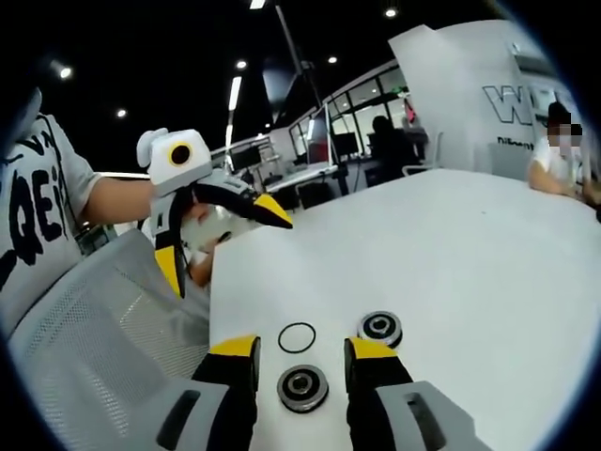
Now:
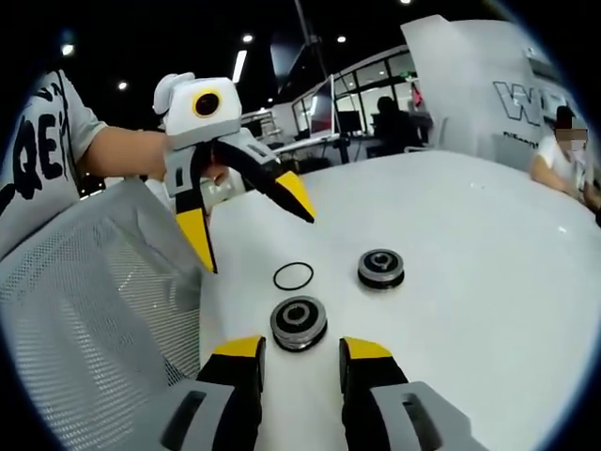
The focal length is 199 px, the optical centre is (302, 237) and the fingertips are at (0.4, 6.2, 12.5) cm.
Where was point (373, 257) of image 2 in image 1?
[372, 323]
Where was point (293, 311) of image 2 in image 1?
[297, 381]
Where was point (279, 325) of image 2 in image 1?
[285, 392]
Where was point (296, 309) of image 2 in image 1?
[300, 379]
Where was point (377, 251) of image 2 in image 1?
[377, 314]
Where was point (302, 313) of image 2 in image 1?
[306, 383]
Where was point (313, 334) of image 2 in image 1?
[317, 399]
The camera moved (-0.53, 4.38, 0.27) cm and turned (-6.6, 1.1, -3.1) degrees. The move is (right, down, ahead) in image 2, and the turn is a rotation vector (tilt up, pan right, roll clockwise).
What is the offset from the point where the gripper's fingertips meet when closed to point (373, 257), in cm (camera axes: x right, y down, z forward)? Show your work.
Match in image 1: (372, 323)
Lens distortion: too large to triangulate
Estimated depth ≈ 17.0 cm
Right of the camera ≈ 6.3 cm
Down from the camera ≈ 1.8 cm
Offset = (right, down, depth) - fingertips = (6.3, 1.8, 17.0) - (0.4, 6.2, 12.5) = (5.9, -4.4, 4.5) cm
Between the fingers? no
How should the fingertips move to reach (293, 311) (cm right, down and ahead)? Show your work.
Match in image 1: (297, 381)
Lens distortion: too large to triangulate
Estimated depth ≈ 14.0 cm
Right of the camera ≈ -0.7 cm
Down from the camera ≈ 5.4 cm
Offset = (right, down, depth) - fingertips = (-0.7, 5.4, 14.0) - (0.4, 6.2, 12.5) = (-1.1, -0.8, 1.5) cm
Between the fingers? maybe
